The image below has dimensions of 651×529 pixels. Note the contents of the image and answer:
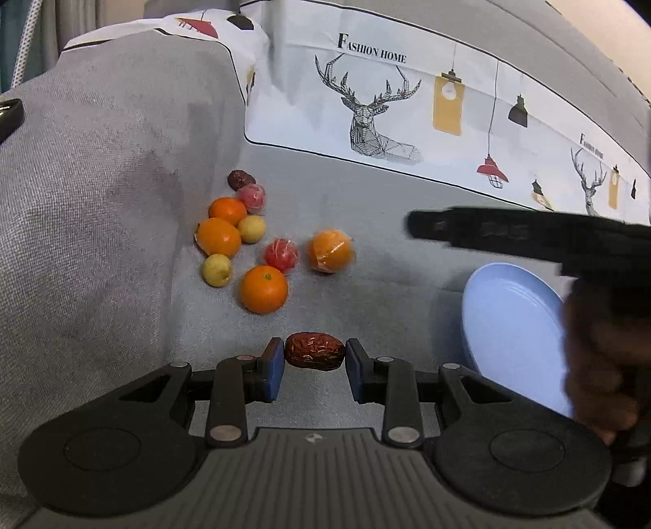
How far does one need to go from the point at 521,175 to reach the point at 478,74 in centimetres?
21.7

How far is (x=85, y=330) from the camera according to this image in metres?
0.10

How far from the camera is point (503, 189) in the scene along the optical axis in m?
0.46

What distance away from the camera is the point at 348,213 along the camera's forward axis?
1.080 feet

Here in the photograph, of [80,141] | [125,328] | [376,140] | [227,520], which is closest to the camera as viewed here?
[227,520]

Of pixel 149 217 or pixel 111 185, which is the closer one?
pixel 111 185

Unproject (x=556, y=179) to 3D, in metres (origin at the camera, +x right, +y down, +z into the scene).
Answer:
(0.539, -0.206, 0.500)

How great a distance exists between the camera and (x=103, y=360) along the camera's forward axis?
0.12 metres

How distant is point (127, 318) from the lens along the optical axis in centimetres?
13.5

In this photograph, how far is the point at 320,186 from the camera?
0.35m

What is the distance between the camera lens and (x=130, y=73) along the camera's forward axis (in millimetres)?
147

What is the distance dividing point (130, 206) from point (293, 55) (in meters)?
0.42

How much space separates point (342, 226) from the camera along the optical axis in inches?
12.38

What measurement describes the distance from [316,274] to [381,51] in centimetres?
42.3

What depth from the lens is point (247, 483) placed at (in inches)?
1.77

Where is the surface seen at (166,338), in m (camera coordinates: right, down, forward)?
(-0.106, 0.047, 0.193)

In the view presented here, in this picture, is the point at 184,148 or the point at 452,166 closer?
the point at 184,148

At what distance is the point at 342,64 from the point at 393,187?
0.25 metres

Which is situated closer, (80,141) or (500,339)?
(80,141)

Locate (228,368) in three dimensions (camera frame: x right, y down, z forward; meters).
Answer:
(-0.029, 0.032, 0.093)

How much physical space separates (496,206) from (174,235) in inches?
17.89

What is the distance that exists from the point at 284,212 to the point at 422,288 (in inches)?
6.27

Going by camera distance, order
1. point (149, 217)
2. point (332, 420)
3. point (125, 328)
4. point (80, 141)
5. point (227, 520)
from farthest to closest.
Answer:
point (332, 420)
point (149, 217)
point (125, 328)
point (80, 141)
point (227, 520)
